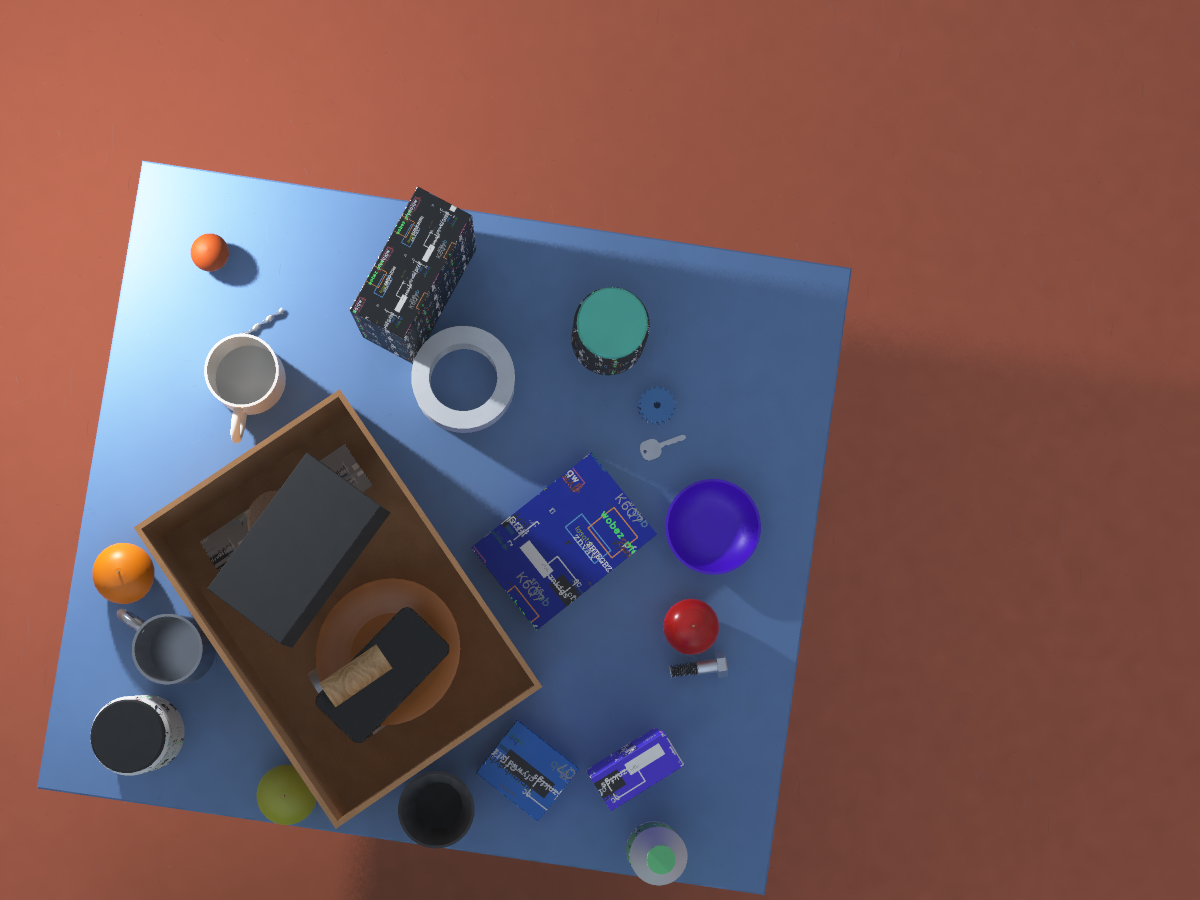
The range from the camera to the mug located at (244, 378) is 2.7 meters.
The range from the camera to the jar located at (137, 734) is 2.5 meters.
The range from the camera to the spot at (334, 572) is 2.5 meters.
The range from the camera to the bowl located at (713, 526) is 2.7 meters.
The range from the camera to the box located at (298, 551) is 2.5 meters.
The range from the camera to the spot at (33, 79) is 3.4 meters.
